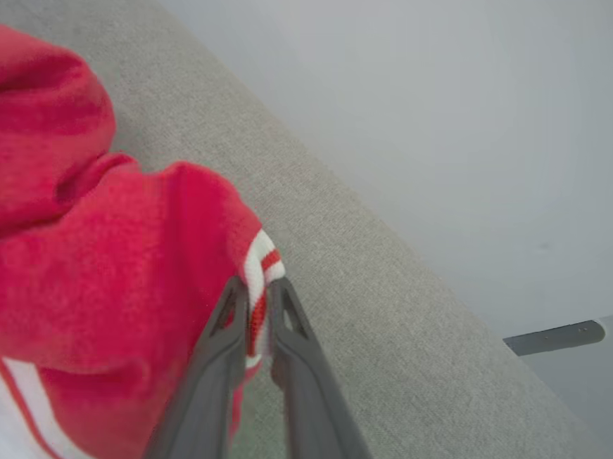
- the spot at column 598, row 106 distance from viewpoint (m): 0.309
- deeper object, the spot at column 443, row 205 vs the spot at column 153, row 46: spot at column 443, row 205
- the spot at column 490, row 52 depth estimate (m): 0.325
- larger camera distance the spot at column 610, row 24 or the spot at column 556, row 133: spot at column 556, row 133
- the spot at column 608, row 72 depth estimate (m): 0.293
